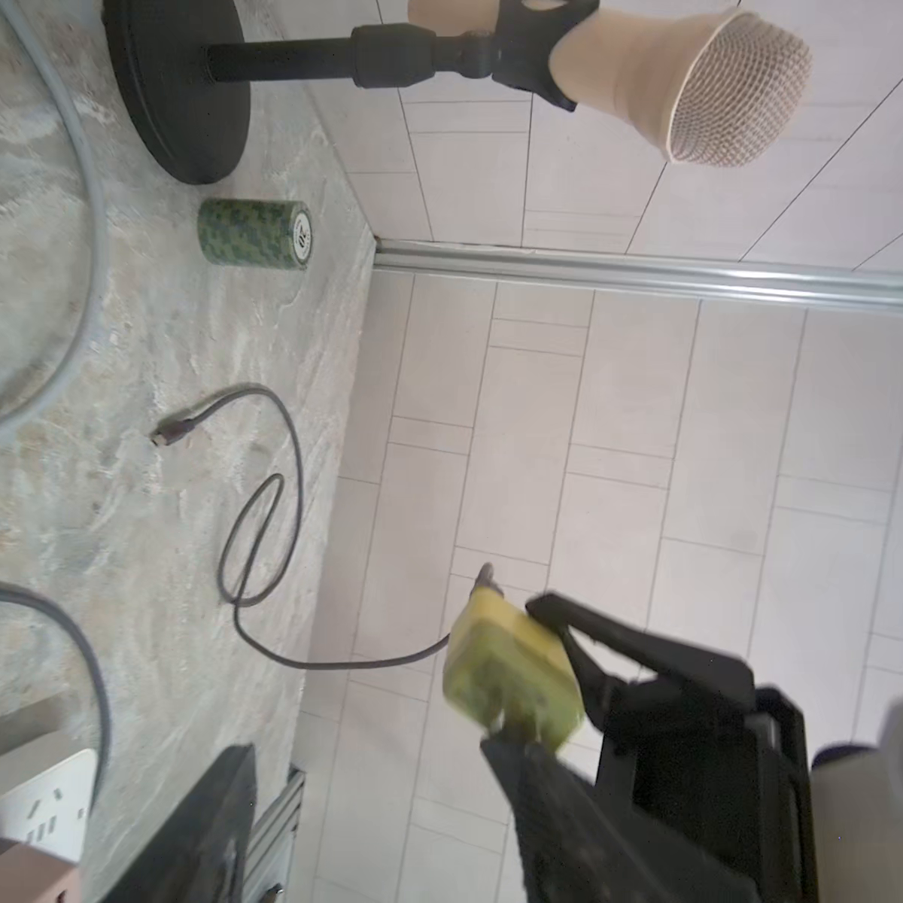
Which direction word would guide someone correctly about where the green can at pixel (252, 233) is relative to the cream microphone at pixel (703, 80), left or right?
left
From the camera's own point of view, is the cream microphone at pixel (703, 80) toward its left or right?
right
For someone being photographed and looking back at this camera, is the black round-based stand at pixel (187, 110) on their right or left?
right
